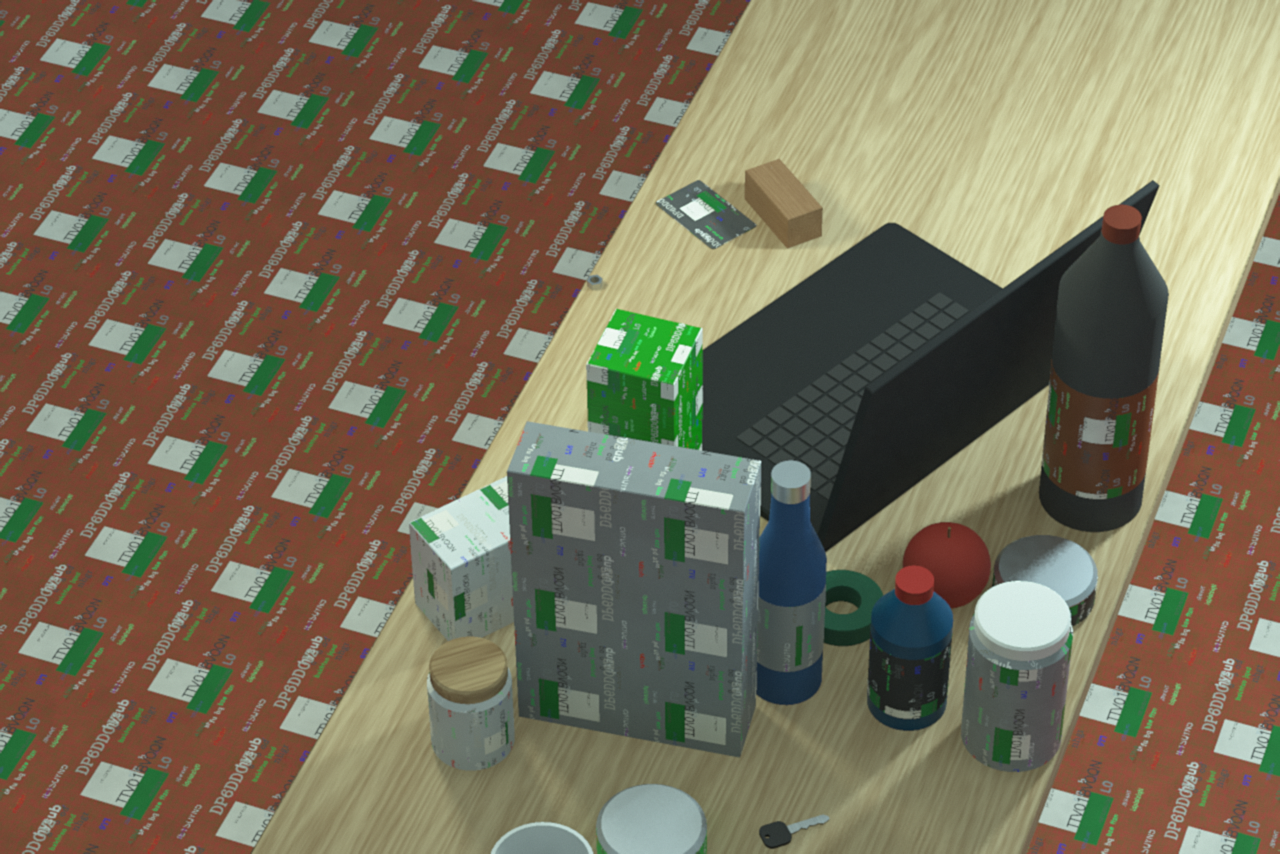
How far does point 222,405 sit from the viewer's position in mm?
3975

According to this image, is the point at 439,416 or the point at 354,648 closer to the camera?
the point at 354,648

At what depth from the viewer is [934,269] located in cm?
316.9

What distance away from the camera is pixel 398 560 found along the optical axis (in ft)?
12.454

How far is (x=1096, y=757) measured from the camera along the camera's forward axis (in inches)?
141.17

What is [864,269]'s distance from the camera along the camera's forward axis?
124.81 inches

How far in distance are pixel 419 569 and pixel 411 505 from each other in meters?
1.010

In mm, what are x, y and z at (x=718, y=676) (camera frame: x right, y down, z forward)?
(61, 193, 2708)

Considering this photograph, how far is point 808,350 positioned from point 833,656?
355 mm

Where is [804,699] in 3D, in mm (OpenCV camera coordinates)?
(132, 219, 2809)

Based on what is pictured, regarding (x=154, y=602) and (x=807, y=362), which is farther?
(x=154, y=602)

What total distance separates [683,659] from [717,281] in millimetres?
568

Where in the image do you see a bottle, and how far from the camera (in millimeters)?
[909,653], 2724 millimeters

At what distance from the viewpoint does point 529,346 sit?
404.2 cm

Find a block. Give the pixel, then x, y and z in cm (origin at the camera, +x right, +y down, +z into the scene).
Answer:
(783, 203), at (13.1, -20.4, 320.1)

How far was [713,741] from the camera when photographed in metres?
2.762

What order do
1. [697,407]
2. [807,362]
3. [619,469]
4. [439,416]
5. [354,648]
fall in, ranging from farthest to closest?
1. [439,416]
2. [354,648]
3. [807,362]
4. [697,407]
5. [619,469]

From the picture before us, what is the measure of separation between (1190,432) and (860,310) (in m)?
0.910

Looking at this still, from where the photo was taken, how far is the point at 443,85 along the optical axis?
4.392 m
